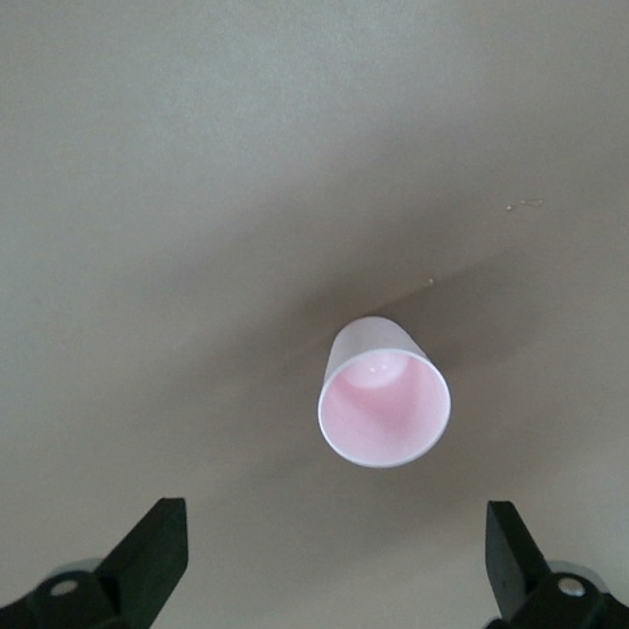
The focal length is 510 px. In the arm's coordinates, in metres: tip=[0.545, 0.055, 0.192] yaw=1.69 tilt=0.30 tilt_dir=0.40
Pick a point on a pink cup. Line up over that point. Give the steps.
Pink cup: pixel (385, 400)
Where the gripper would land: (329, 303)
Gap right in the image ≈ 0.036 m
Gap up in the image ≈ -0.067 m
Image right, in the arm's axes = (cos(yaw), sin(yaw)) = (cos(1.69), sin(1.69)) = (-0.119, 0.993)
Image up, in the arm's axes = (-sin(yaw), cos(yaw)) = (-0.993, -0.119)
Move = gap right × image right + gap up × image up = 0.036 × (-0.119, 0.993) + (-0.067) × (-0.993, -0.119) = (0.062, 0.044) m
Goal = tip + move = (0.545, 0.055) + (0.062, 0.044) = (0.607, 0.099) m
Distance to move = √(0.062² + 0.044²) = 0.076 m
Lined up before moving (within 0.02 m)? 0.076 ≥ 0.02, so no
